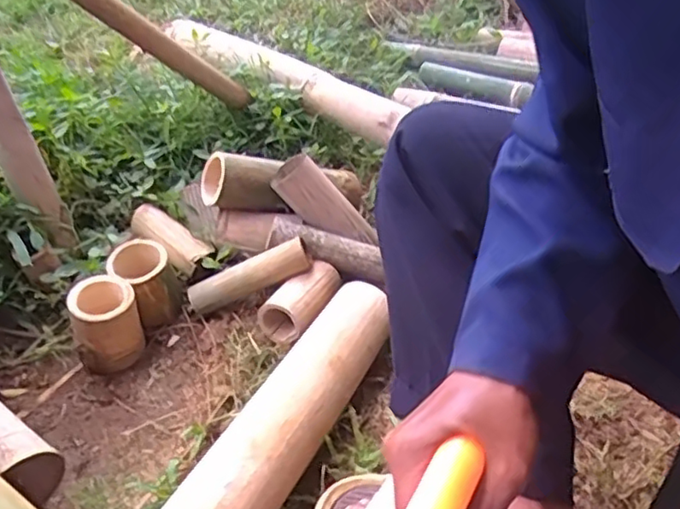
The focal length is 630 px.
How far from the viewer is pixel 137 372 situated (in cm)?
80.3

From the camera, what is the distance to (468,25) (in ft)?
4.777

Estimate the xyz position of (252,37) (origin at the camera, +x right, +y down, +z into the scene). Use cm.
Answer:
(-18.0, -44.8, 129.1)

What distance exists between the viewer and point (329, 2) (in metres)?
1.401

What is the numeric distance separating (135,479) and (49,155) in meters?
0.484

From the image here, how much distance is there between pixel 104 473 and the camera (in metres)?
0.698

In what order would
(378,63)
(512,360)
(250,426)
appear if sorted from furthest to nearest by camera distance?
(378,63) > (250,426) > (512,360)

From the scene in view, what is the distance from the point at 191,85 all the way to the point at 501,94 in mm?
592

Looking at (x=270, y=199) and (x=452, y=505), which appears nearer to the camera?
(x=452, y=505)

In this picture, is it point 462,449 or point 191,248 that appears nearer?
point 462,449

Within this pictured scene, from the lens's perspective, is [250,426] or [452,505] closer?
[452,505]

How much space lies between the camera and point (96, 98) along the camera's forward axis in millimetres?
1171

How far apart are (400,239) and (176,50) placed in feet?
2.050

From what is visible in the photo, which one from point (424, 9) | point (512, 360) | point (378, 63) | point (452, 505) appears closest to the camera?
point (452, 505)

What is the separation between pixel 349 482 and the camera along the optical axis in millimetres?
640

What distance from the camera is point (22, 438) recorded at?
534 mm

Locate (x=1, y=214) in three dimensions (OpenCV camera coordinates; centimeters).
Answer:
(-48.5, -5.7, 89.8)

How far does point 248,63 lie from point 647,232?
0.890 meters

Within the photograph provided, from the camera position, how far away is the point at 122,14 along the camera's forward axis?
3.047ft

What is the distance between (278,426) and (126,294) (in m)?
0.288

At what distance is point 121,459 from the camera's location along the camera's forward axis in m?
0.712

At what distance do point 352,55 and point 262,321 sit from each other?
69.4 cm

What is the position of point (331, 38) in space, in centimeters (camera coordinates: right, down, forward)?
(-1.7, -44.7, 130.0)
